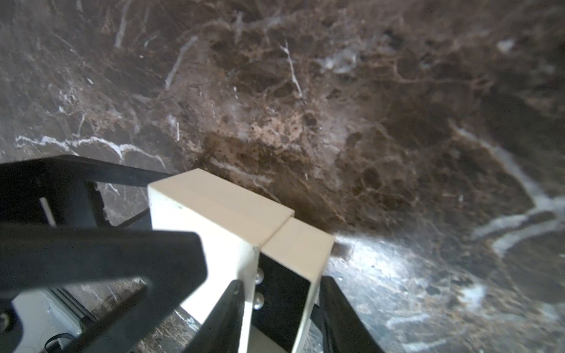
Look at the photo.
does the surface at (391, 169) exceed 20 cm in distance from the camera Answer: No.
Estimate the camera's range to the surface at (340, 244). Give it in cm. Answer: Approximately 11.6 cm.
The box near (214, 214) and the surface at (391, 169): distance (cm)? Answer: Approximately 8.9 cm.
